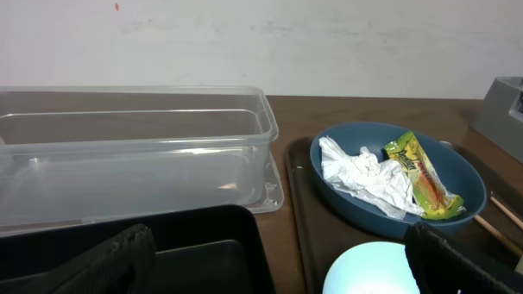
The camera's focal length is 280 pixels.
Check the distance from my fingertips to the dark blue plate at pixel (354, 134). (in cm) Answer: 34.3 centimeters
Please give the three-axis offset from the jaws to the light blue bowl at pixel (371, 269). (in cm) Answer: right by 8.2 centimeters, down by 13.7 centimeters, forward by 9.8 centimeters
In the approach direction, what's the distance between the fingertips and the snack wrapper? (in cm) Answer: 18.8 centimeters
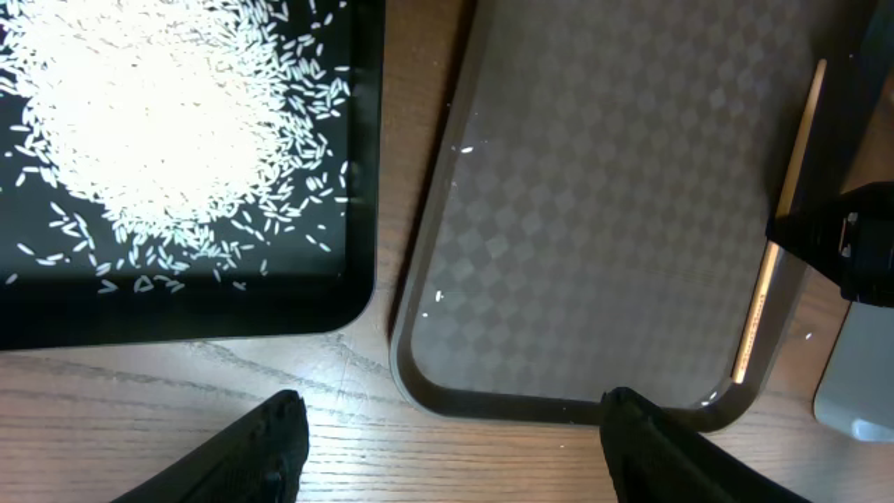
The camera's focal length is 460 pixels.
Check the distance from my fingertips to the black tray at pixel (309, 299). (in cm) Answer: 15.8 centimeters
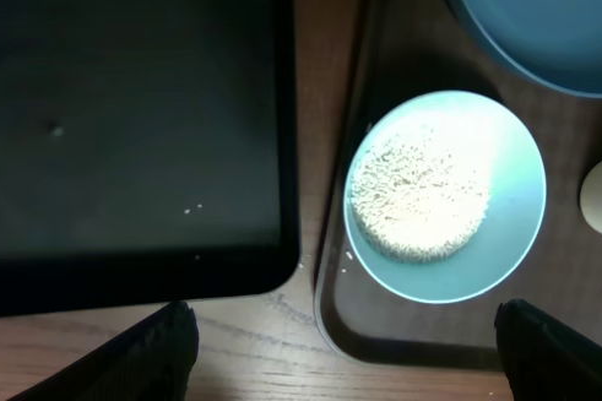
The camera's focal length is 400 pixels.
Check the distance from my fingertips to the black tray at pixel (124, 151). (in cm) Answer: 19.6 centimeters
